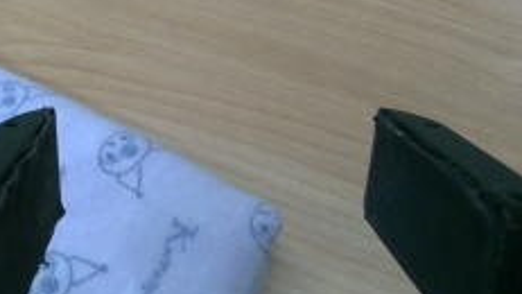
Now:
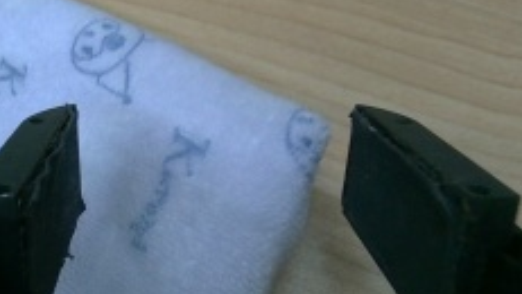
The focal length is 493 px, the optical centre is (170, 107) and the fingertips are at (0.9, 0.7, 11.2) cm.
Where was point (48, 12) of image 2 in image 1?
[80, 126]
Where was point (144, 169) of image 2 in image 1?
[152, 246]
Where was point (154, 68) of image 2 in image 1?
[159, 172]
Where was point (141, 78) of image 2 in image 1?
[149, 178]
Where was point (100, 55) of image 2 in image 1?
[120, 160]
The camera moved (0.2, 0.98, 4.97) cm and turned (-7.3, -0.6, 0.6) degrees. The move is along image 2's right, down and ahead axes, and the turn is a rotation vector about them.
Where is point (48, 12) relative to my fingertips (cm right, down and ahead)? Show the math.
Same point in image 1: (80, 126)
Lens distortion: small
With the camera's turn undone = (80, 126) rotated by (7.3, 0.6, -0.6) degrees = (85, 64)
Parallax in y = 64 − 12 = 52 px
Pixels from centre = 64 − 107 = -43 px
Depth = (focal length × move down − pixels from centre × move ahead) ÷ parallax = (493 × 0.98 − (-43) × 4.97) ÷ 52 = (483.14 − (-213.71)) ÷ 52 = 696.85 ÷ 52 = 13.4 cm
Right of the camera = (x − centre x) × depth ÷ focal length = (48 − 170) × 13.4 ÷ 493 = -3.3 cm
Down from the camera = (y − centre y) × depth ÷ focal length = (12 − 107) × 13.4 ÷ 493 = -2.6 cm
Offset = (right, down, depth) − fingertips = (-3.3, -2.6, 13.4) − (0.9, 0.7, 11.2) = (-4.2, -3.3, 2.2) cm
If I closed now, would that point be between the fingertips? no
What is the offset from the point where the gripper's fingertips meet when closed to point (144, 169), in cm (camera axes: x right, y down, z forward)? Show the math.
Same point in image 1: (152, 246)
Lens distortion: small
With the camera's turn undone = (152, 246) rotated by (7.3, 0.6, -0.6) degrees = (159, 180)
Parallax in x = 159 − 144 = 15 px
Pixels from centre = 159 − 170 = -11 px
Depth = (focal length × move right − pixels from centre × move ahead) ÷ parallax = (493 × 0.2 − (-11) × 4.97) ÷ 15 = (98.6 − (-54.67)) ÷ 15 = 153.27 ÷ 15 = 10.2 cm
Right of the camera = (x − centre x) × depth ÷ focal length = (144 − 170) × 10.2 ÷ 493 = -0.5 cm
Down from the camera = (y − centre y) × depth ÷ focal length = (169 − 107) × 10.2 ÷ 493 = 1.3 cm
Offset = (right, down, depth) − fingertips = (-0.5, 1.3, 10.2) − (0.9, 0.7, 11.2) = (-1.4, 0.6, -1.0) cm
If I closed now, would that point be between the fingertips? yes
